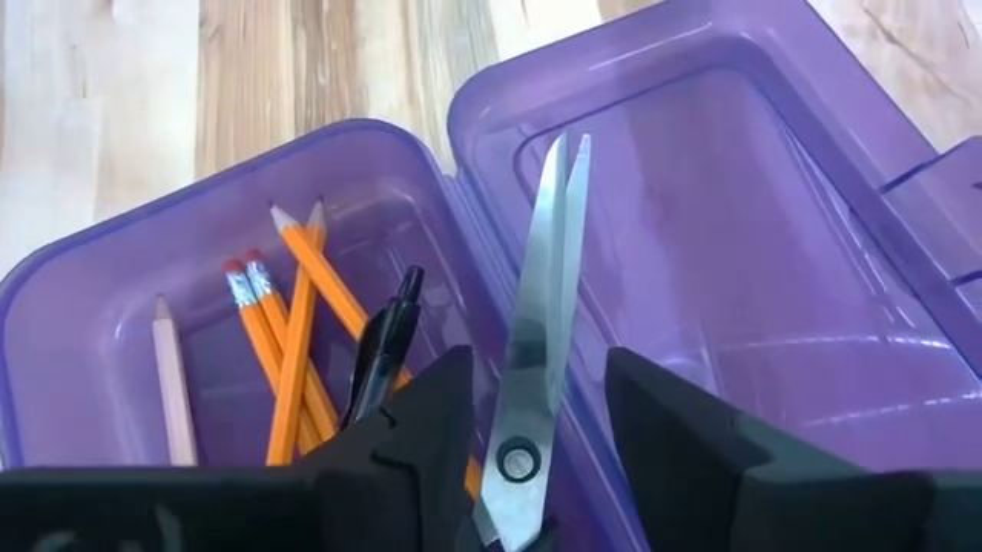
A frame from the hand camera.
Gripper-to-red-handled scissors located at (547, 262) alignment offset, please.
Lining up the fingers on the red-handled scissors means moving them 0.3 cm to the right and 1.6 cm up.
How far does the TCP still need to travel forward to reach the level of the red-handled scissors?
In the gripper's forward direction, the gap from the tips to the red-handled scissors measures 2.1 cm.
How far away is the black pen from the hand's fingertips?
Distance from the fingertips to the black pen: 5.9 cm.
